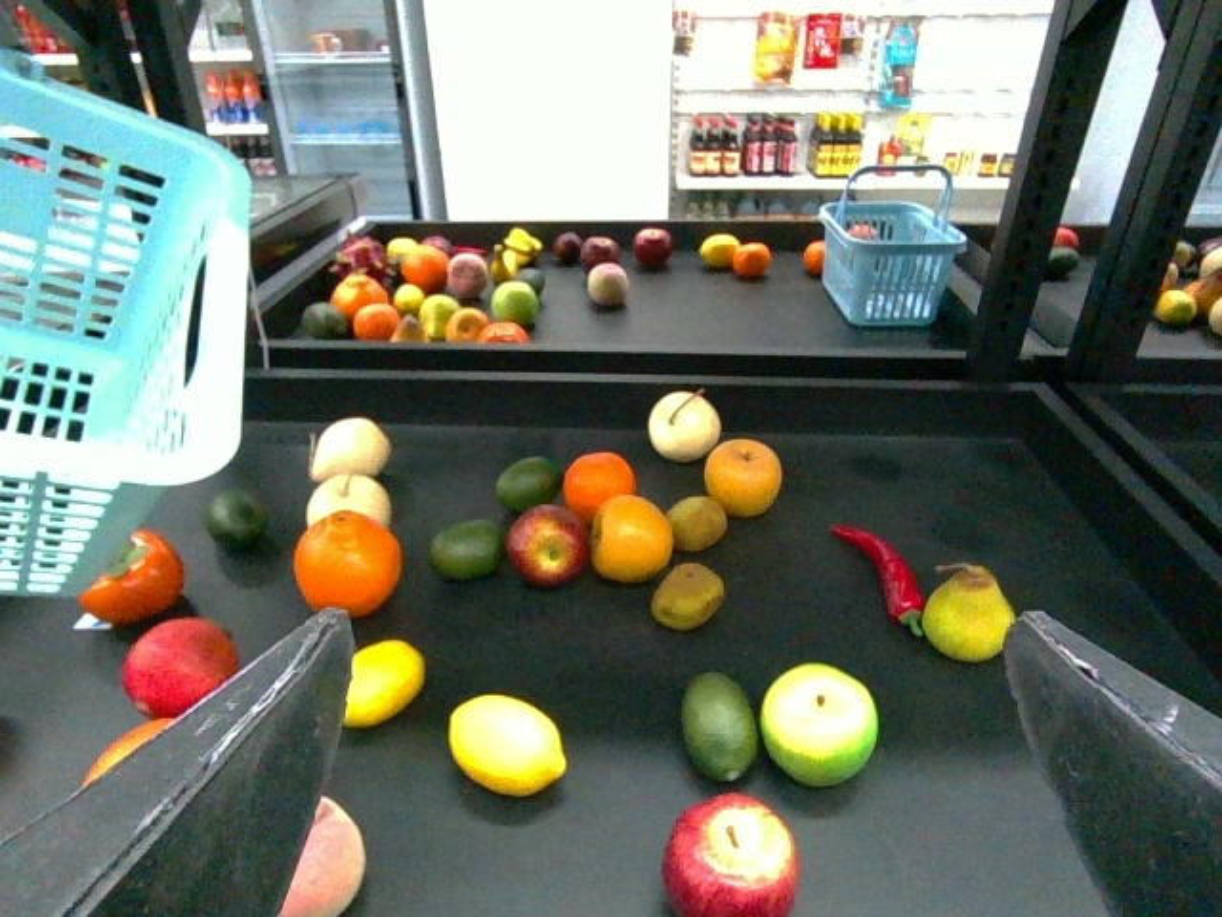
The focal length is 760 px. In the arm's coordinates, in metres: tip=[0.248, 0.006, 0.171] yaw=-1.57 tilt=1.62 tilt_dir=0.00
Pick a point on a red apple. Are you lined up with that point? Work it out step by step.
Red apple: pixel (728, 860)
Going straight down, the gripper lands: below the picture
Error right in the picture ≈ 0.051 m
Error up in the picture ≈ 0.215 m
Picture right, in the arm's axes = (cos(yaw), sin(yaw)) = (cos(-1.57), sin(-1.57)) = (0.001, -1.000)
Picture up, in the arm's axes = (-sin(yaw), cos(yaw)) = (1.000, 0.001)
Move = error right · picture right + error up · picture up = 0.051 · (0.001, -1.000) + 0.215 · (1.000, 0.001) = (0.215, -0.051) m
Target = tip + move = (0.248, 0.006) + (0.215, -0.051) = (0.463, -0.045) m
Length of the move = √(0.215² + (-0.051)²) = 0.221 m
Lined up (within 0.02 m)? 0.221 ≥ 0.02, so no
